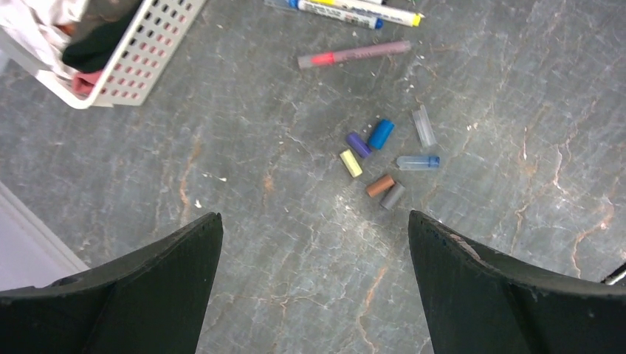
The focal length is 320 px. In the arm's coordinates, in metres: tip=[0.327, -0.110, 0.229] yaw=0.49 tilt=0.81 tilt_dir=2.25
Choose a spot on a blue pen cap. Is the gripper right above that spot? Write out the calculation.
Blue pen cap: at (383, 129)
Where the gripper would land: (352, 177)
Gap right in the image ≈ 0.034 m
Gap up in the image ≈ 0.052 m
Image right, in the arm's axes = (cos(yaw), sin(yaw)) = (cos(0.49), sin(0.49)) = (0.882, 0.471)
Image up, in the arm's axes = (-sin(yaw), cos(yaw)) = (-0.471, 0.882)
Move = gap right · image right + gap up · image up = 0.034 · (0.882, 0.471) + 0.052 · (-0.471, 0.882) = (0.005, 0.062) m
Target = tip + move = (0.327, -0.110) + (0.005, 0.062) = (0.332, -0.048) m
Distance to move = √(0.005² + 0.062²) = 0.062 m
Lined up (within 0.02 m)? 0.062 ≥ 0.02, so no
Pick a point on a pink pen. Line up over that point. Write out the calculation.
Pink pen: at (329, 58)
Where the gripper would land: (352, 177)
Gap right in the image ≈ -0.023 m
Gap up in the image ≈ 0.129 m
Image right, in the arm's axes = (cos(yaw), sin(yaw)) = (cos(0.49), sin(0.49)) = (0.882, 0.471)
Image up, in the arm's axes = (-sin(yaw), cos(yaw)) = (-0.471, 0.882)
Move = gap right · image right + gap up · image up = -0.023 · (0.882, 0.471) + 0.129 · (-0.471, 0.882) = (-0.081, 0.103) m
Target = tip + move = (0.327, -0.110) + (-0.081, 0.103) = (0.246, -0.007) m
Distance to move = √((-0.081)² + 0.103²) = 0.131 m
Already lined up (within 0.02 m)? 0.131 ≥ 0.02, so no
